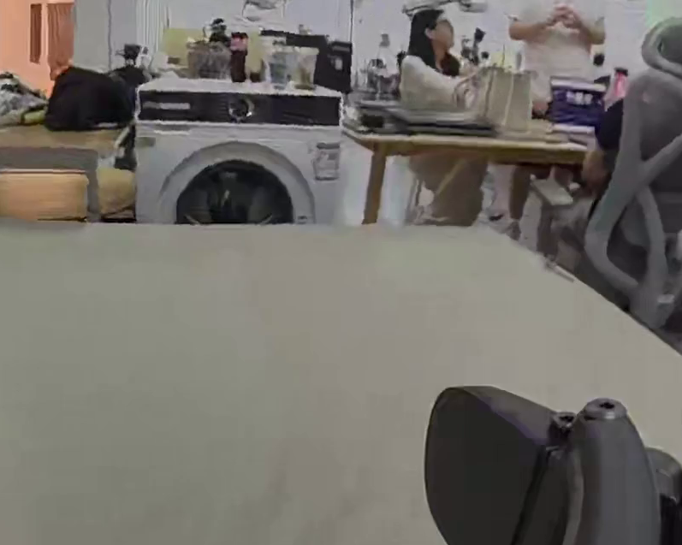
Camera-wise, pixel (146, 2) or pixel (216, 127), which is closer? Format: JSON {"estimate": "pixel (216, 127)"}
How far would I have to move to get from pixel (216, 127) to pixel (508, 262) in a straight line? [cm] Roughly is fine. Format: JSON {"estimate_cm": 82}
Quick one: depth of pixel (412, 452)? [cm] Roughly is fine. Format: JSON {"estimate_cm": 50}
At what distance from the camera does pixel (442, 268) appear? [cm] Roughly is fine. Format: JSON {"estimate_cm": 97}
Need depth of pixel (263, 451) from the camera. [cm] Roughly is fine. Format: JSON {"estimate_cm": 47}
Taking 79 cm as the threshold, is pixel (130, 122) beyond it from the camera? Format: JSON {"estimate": true}
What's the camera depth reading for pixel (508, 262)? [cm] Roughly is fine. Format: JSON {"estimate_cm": 103}
